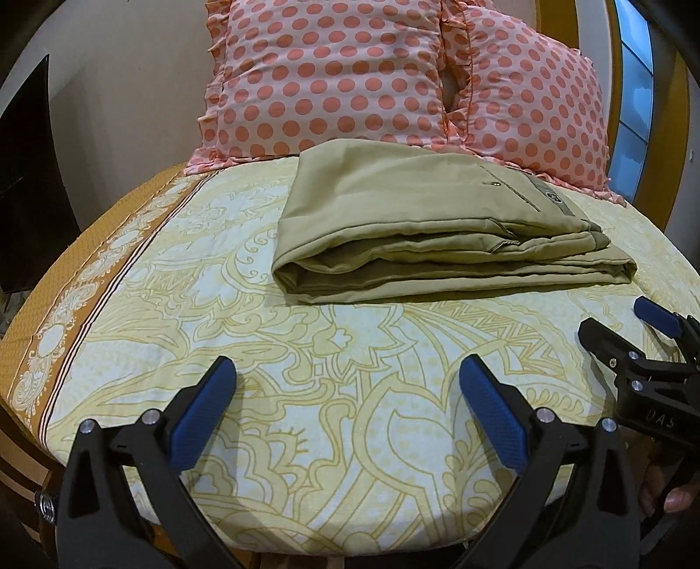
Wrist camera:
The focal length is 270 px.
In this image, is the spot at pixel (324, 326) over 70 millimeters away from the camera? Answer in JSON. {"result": true}
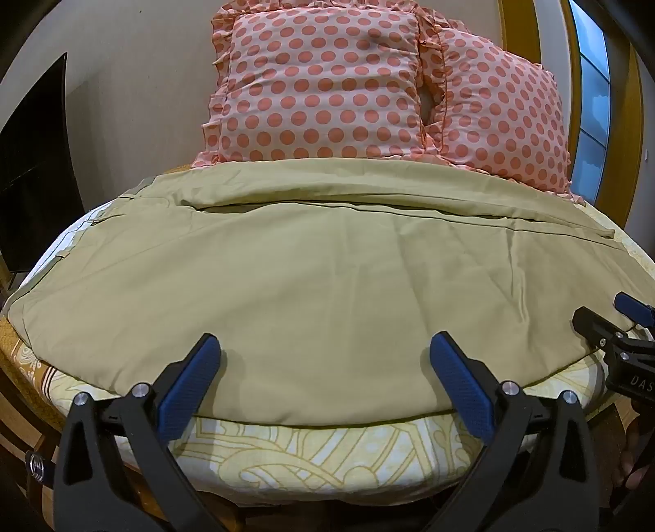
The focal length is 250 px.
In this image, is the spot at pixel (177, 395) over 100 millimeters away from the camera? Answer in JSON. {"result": false}
